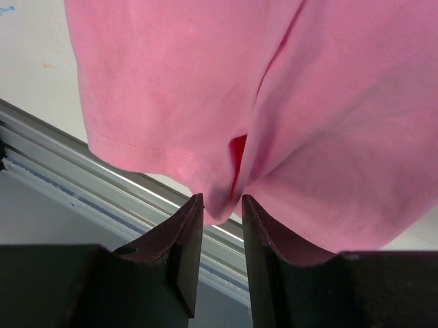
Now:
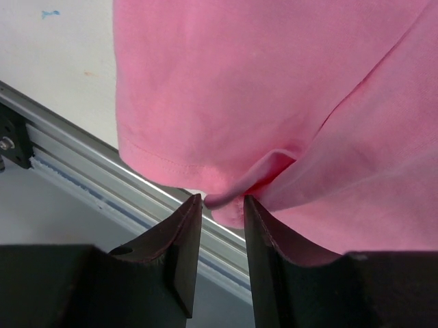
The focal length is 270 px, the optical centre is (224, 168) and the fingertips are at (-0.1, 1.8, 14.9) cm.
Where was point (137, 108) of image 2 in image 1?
[98, 97]
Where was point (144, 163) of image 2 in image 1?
[110, 151]
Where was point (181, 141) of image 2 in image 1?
[141, 124]
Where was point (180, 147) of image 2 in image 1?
[141, 130]
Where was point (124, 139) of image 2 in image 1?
[90, 129]
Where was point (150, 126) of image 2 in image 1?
[112, 113]
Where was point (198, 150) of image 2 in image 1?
[158, 131]
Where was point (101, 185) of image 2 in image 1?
[72, 181]
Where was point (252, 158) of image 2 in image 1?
[207, 135]
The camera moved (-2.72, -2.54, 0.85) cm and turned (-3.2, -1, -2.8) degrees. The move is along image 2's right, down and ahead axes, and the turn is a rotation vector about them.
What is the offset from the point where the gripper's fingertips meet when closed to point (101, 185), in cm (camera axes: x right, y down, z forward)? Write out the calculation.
Same point in image 1: (72, 181)
Lens distortion: small
With the camera's turn undone = (72, 181) rotated by (3.2, 1, 2.8) degrees = (78, 159)
Shift in y = 159 - 185 = -26 px
Pixels from centre = 159 - 168 = -9 px
Depth = (focal length · move down - pixels from centre · move ahead) / shift = (270 · (-2.54) - (-9) · 0.85) / (-26) = (-685.8 - (-7.65)) / (-26) = -678.15 / (-26) = 26.1 cm
Right of the camera = (x - centre x) · depth / focal length = (101 - 224) · 26.1 / 270 = -11.9 cm
Down from the camera = (y - centre y) · depth / focal length = (185 - 168) · 26.1 / 270 = 1.6 cm
Offset = (right, down, depth) - fingertips = (-11.9, 1.6, 26.1) - (-0.1, 1.8, 14.9) = (-11.8, -0.2, 11.2) cm
Would closing now pinch that exact spot? no
